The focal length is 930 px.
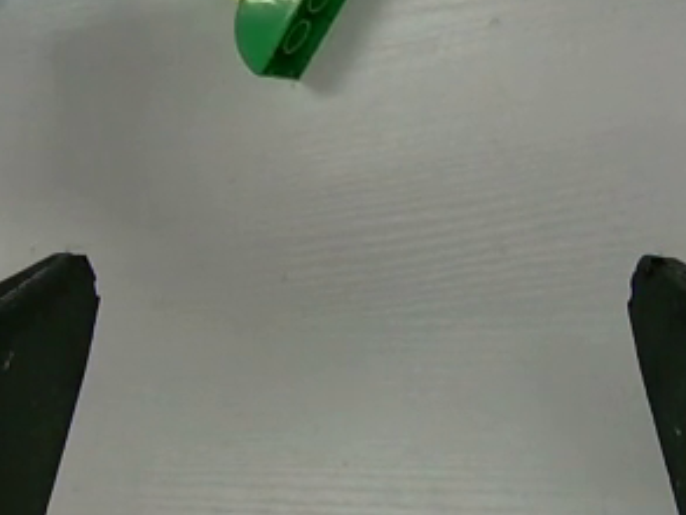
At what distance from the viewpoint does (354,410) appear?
32.9 cm

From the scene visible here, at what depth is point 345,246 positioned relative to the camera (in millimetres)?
323

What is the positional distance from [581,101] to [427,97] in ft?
0.167

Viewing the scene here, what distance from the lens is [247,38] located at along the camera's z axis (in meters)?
0.293

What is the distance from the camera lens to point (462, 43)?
0.981 feet

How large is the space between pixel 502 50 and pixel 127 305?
17.2 centimetres

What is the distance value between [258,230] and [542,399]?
0.373 ft

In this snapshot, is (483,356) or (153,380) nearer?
(483,356)

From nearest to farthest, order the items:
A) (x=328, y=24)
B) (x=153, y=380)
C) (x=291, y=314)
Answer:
(x=328, y=24), (x=291, y=314), (x=153, y=380)

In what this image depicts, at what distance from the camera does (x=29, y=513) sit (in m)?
0.130

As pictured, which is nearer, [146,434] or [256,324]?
[256,324]

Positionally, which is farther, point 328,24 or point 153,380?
point 153,380

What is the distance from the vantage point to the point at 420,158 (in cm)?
30.9

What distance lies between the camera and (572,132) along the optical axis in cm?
29.0

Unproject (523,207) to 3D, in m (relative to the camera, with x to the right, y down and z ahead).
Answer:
(0.059, -0.017, 0.299)

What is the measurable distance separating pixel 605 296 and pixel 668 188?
0.039 m

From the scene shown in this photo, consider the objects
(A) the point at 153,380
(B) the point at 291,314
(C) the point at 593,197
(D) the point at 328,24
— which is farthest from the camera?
(A) the point at 153,380

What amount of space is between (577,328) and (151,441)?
0.550 feet

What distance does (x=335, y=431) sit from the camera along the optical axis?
0.333 meters

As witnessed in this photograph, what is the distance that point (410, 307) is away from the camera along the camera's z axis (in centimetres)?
31.7

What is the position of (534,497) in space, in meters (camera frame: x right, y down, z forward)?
(0.063, 0.077, 0.309)

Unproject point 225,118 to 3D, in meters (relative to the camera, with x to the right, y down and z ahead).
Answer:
(-0.042, -0.051, 0.334)

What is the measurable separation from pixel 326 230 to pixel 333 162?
0.024 metres
